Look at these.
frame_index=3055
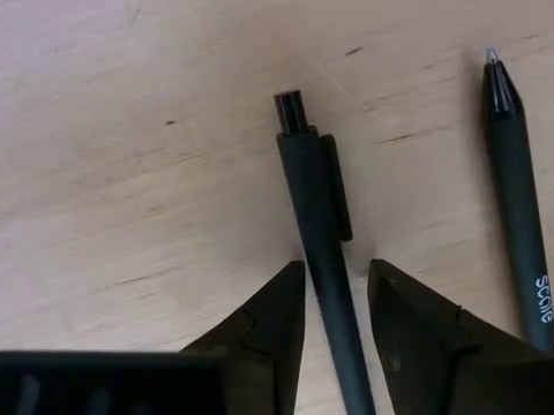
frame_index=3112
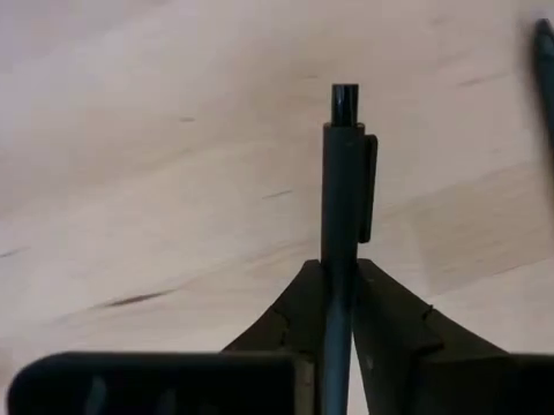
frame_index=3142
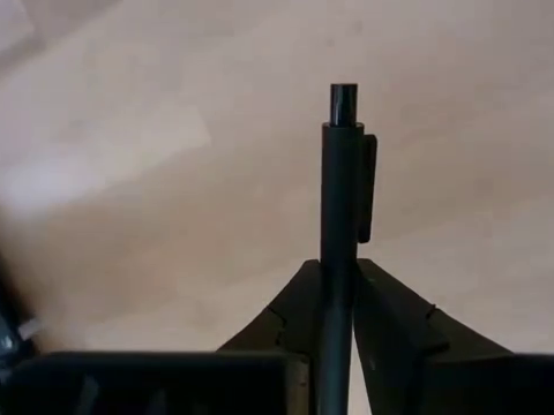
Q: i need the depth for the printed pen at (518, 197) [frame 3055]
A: 3.9 in
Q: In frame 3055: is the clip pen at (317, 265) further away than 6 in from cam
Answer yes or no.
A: No
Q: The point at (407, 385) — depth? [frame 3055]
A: 2.8 in
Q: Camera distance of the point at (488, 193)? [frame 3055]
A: 4.0 in
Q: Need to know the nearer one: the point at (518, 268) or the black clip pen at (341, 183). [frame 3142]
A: The black clip pen at (341, 183)
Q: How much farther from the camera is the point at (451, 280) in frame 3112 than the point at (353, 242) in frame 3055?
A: 2.3 in
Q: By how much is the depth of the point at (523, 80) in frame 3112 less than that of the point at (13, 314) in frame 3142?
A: 7.4 in
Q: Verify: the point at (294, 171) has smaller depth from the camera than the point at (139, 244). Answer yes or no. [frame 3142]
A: Yes
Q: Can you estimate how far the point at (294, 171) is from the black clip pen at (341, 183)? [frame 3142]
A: 5.5 in
